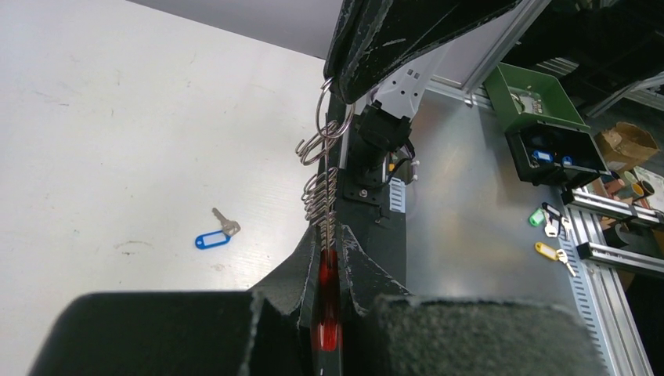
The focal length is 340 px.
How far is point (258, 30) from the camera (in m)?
0.757
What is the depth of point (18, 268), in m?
0.403
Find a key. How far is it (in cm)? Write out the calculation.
Location: (229, 225)
Edges: (212, 209), (236, 232)
Span in the image = sqrt((236 - 212)**2 + (232 - 209)**2) = 33 px
True span ~ 5.1 cm
Depth = focal length * true span / span in the image = 340 * 5.1 / 33 = 52.5 cm
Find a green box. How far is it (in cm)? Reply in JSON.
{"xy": [557, 106], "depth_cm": 84.7}
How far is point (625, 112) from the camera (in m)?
2.588
